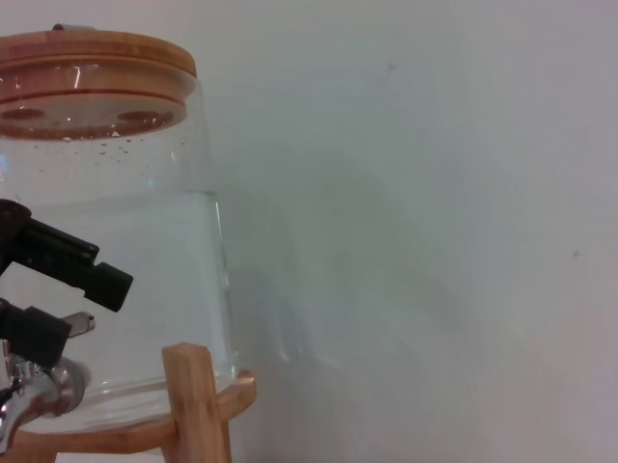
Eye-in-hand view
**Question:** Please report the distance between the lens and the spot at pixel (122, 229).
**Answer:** 33.9 cm.

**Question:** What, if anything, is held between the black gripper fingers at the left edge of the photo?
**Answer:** Nothing can be seen held between the gripper's fingers.

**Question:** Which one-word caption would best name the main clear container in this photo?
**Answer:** Dispenser

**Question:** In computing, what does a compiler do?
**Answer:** It translates source code written by a programmer into another form, usually machine code a computer can run.

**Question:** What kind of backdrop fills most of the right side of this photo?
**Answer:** A plain, pale wall

